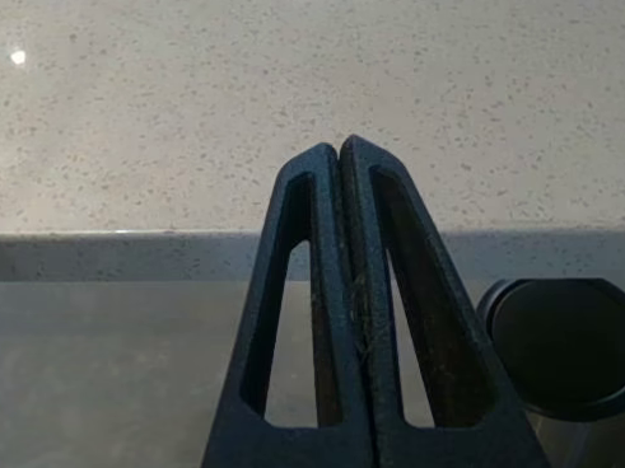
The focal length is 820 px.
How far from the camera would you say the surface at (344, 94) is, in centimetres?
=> It's roughly 41.6 centimetres from the lens.
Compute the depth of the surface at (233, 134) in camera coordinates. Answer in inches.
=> 15.8 inches.
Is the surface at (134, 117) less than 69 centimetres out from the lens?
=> yes
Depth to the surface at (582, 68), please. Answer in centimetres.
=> 42.3 centimetres.
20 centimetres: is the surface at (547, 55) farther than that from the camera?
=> yes
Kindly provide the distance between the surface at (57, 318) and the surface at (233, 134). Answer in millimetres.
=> I'd say 1000 millimetres.
